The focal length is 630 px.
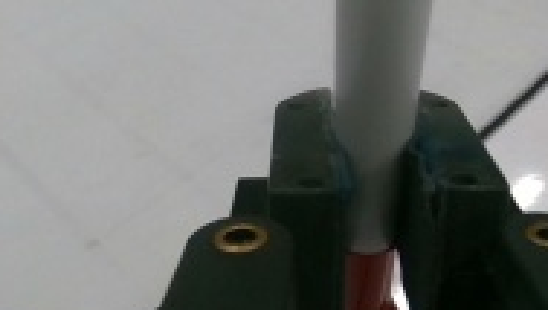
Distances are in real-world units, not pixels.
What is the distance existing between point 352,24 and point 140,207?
10.4 cm

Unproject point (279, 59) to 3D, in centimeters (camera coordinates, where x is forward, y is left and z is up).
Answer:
(20.5, -0.2, 3.1)

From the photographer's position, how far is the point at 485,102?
0.579 ft

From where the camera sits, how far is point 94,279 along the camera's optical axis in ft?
0.519

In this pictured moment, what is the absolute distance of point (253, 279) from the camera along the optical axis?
0.069 m

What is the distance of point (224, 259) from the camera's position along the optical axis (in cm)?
7.3

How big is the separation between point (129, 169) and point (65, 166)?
20mm

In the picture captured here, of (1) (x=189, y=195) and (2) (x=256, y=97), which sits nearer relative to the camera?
(1) (x=189, y=195)

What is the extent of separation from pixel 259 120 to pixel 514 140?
7.2 cm

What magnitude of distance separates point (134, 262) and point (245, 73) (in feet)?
0.238

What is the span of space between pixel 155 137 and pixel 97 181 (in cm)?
2.1

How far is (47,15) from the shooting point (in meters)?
0.243

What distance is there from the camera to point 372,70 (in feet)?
0.286

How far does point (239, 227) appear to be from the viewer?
79 mm

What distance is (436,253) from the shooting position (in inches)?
3.17

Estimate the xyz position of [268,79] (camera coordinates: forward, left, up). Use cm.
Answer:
(20.0, 0.1, 2.3)

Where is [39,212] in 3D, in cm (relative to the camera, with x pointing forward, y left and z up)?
(17.6, 6.3, -1.6)

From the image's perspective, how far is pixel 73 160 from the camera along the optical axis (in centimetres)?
18.8

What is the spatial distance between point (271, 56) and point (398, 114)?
0.120 metres
